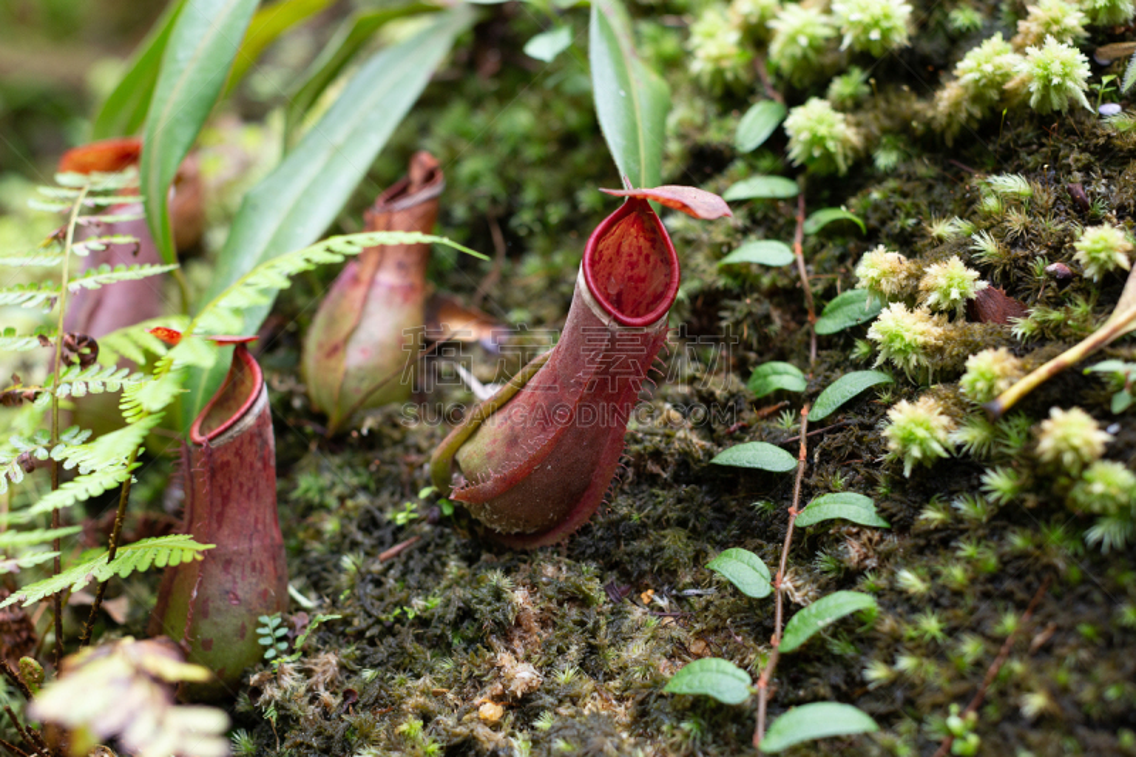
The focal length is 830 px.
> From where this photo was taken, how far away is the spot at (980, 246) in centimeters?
Close to 14.9 cm.
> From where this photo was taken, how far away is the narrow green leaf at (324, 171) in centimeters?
Close to 20.3 cm.
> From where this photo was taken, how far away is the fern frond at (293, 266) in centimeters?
Close to 13.8 cm.
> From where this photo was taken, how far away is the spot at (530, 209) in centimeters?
Close to 21.9 cm.
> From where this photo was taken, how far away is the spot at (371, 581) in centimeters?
Close to 16.5 cm.
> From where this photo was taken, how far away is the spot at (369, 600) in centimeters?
Close to 16.1 cm.
